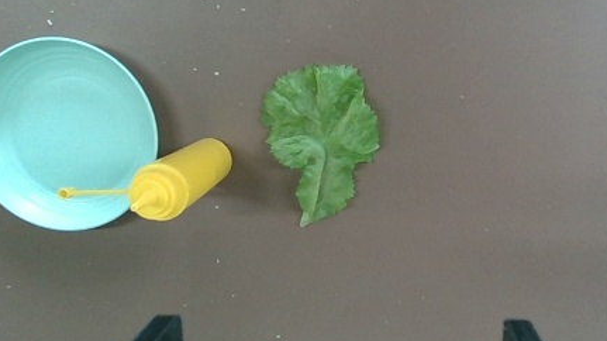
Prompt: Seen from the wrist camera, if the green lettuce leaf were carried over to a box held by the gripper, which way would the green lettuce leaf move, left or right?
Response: right

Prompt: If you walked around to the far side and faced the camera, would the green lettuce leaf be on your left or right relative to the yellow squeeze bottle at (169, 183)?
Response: left

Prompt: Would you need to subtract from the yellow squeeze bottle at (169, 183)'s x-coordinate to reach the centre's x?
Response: no

